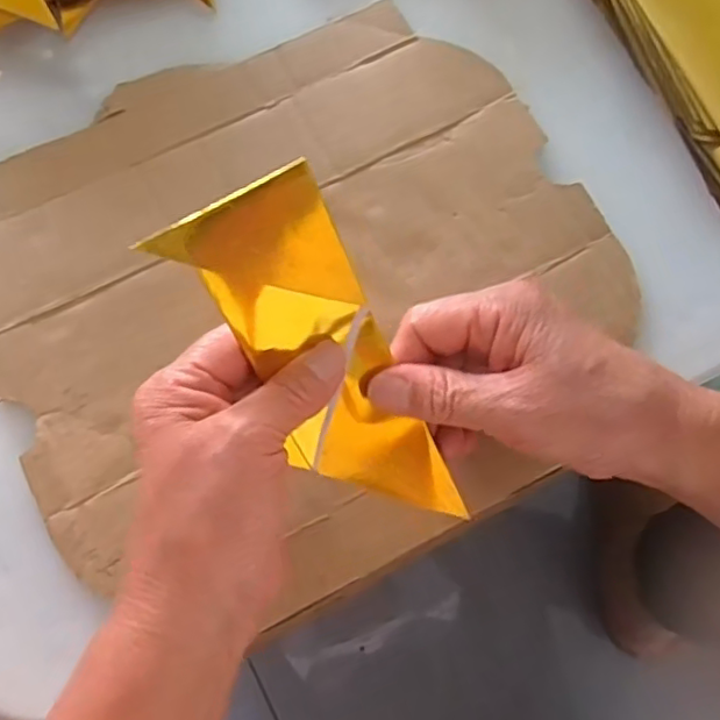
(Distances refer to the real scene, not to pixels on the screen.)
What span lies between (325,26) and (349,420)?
0.246 meters

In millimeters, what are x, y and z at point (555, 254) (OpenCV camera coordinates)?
(101, -55, 367)

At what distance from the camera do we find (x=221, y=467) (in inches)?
8.83

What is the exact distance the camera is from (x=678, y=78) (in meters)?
0.390

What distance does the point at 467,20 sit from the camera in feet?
1.317

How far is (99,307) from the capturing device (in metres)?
0.342

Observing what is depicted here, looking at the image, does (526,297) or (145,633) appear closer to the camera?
(145,633)

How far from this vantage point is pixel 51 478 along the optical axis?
31.9cm

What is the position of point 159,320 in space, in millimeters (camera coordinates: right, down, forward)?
(-101, -20, 343)

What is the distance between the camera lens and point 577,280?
361mm

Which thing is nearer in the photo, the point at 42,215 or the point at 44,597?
the point at 44,597

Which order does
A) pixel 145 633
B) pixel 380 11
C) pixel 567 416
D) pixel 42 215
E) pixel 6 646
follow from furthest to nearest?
pixel 380 11 → pixel 42 215 → pixel 6 646 → pixel 567 416 → pixel 145 633

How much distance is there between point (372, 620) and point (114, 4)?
1.279 metres

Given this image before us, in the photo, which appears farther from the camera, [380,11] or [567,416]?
[380,11]

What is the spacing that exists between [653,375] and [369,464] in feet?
0.376

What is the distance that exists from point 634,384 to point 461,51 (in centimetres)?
23.6

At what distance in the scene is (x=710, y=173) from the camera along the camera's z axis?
1.231 feet

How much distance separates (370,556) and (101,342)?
16.8cm

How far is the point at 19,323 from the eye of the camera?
1.097ft

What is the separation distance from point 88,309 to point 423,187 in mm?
187

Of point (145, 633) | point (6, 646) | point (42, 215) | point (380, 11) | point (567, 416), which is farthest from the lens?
point (380, 11)

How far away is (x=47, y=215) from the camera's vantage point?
0.348 meters

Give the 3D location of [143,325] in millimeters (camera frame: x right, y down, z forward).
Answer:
(-109, -18, 342)
